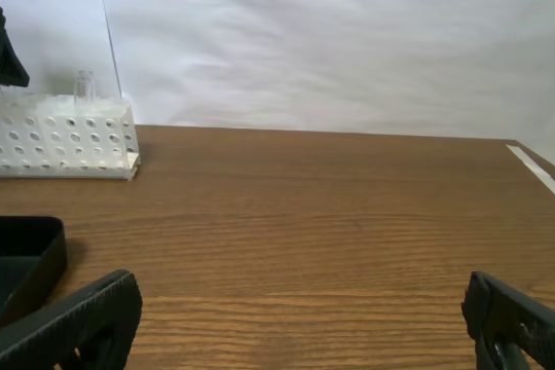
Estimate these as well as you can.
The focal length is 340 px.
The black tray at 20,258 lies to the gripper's left.
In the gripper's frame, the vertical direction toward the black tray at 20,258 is down.
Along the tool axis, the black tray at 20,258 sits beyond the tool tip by 169 millimeters.
